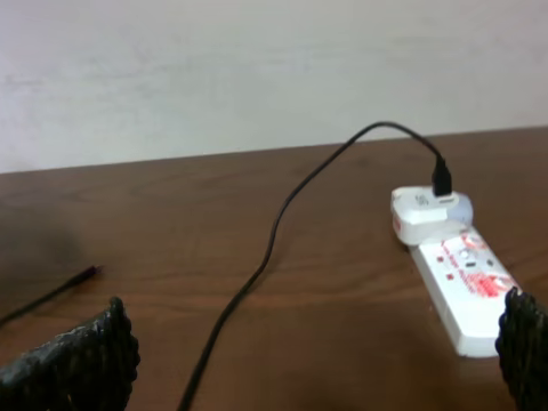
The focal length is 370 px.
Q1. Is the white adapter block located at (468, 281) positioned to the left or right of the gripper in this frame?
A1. right

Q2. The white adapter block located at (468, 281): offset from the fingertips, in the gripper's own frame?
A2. 12.6 cm to the right; 10.8 cm down; 17.2 cm forward

